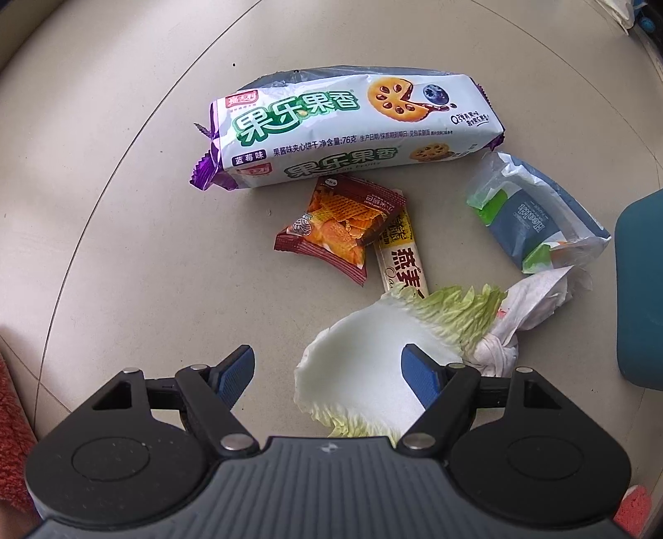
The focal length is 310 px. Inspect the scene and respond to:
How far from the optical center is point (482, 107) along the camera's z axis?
0.153 m

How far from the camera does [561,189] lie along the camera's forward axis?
5.42 inches

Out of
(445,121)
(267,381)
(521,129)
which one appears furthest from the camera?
(521,129)

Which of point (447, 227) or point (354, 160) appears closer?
point (354, 160)

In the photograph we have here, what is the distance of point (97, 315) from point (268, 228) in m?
0.135

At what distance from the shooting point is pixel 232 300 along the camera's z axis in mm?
174

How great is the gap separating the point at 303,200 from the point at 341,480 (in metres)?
0.162

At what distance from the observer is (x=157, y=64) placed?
0.623ft

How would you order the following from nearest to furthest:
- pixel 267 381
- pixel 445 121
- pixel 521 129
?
pixel 445 121 → pixel 267 381 → pixel 521 129

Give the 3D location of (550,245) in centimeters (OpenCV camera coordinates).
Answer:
(13.7, -1.6, 15.9)

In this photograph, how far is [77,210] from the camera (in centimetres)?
17.0

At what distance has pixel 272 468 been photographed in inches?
1.95

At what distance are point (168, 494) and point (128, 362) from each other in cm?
16.2

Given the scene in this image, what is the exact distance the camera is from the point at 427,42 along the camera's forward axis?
0.710 ft

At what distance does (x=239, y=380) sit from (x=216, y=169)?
98mm

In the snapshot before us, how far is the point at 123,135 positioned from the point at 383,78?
19.2 cm

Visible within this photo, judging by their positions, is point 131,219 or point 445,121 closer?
point 445,121

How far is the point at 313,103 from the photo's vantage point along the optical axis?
0.470ft

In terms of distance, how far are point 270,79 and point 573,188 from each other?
0.268 meters

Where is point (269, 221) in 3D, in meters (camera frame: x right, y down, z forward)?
(-0.038, -0.030, 0.183)

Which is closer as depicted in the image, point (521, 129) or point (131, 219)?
point (131, 219)

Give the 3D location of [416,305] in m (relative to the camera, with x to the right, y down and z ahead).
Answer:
(0.045, 0.018, 0.159)

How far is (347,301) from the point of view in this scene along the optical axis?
18.0 centimetres
